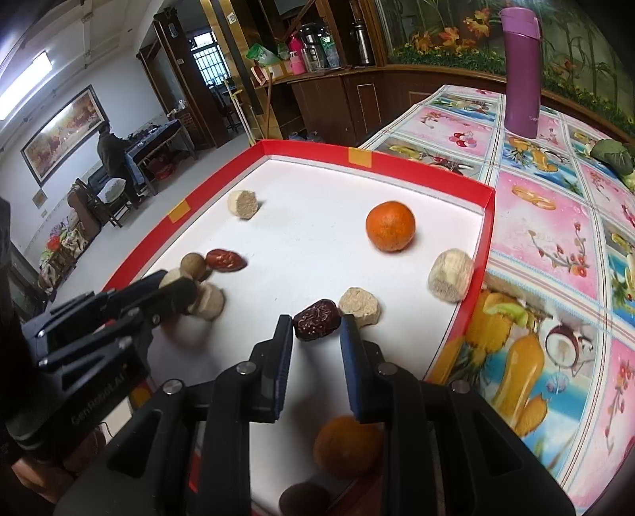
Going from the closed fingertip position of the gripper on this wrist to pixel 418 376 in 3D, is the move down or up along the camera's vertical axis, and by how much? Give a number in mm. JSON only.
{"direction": "down", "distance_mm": 23}

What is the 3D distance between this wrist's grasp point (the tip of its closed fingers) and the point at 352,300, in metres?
0.025

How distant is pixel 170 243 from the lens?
223 mm

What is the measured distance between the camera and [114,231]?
2.464m

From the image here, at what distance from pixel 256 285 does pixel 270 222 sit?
6.3 centimetres

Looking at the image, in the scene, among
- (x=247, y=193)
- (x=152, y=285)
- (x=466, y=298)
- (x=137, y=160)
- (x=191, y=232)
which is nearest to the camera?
(x=466, y=298)

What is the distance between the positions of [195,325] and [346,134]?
4.921 ft

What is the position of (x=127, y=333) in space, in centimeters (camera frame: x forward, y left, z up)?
(8.1, 8.2, -3.1)

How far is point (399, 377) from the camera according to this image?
0.072m

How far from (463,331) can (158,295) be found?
6.06 inches

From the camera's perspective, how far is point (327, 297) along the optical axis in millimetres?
148

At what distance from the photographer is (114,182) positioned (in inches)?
84.48

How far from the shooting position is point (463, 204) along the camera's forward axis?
0.167 metres

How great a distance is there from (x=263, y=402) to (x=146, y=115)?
512.4cm

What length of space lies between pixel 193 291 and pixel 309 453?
0.115 meters

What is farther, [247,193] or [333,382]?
[247,193]

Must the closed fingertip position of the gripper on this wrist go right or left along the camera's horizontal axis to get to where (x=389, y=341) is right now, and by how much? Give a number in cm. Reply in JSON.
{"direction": "right", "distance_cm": 4.0}

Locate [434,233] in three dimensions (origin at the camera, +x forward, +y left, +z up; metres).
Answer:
(0.161, -0.086, 0.020)

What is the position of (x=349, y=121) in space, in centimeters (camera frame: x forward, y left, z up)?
(126.8, -20.5, 82.8)

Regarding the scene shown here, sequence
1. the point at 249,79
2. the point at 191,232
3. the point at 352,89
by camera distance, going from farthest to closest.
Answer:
the point at 249,79
the point at 352,89
the point at 191,232

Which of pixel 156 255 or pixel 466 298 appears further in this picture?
pixel 156 255

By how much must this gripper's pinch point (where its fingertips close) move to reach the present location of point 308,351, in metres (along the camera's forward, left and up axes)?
(0.000, 0.005, -0.013)

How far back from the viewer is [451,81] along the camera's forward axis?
0.799 metres

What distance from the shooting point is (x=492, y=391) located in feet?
0.298

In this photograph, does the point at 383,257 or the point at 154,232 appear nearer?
the point at 383,257

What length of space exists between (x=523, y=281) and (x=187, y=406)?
19.7 centimetres

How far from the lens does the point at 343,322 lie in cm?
11.5
